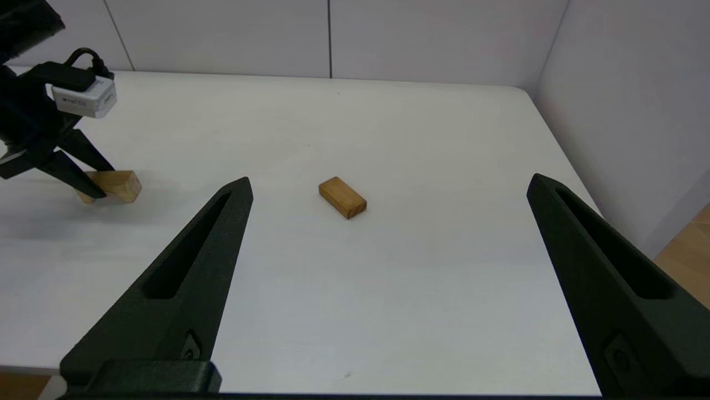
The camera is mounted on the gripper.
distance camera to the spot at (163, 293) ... 8.2 centimeters.
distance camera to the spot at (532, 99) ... 71.7 centimeters.
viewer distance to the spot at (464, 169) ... 50.5 centimeters.
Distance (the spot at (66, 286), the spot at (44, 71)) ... 20.8 centimeters.
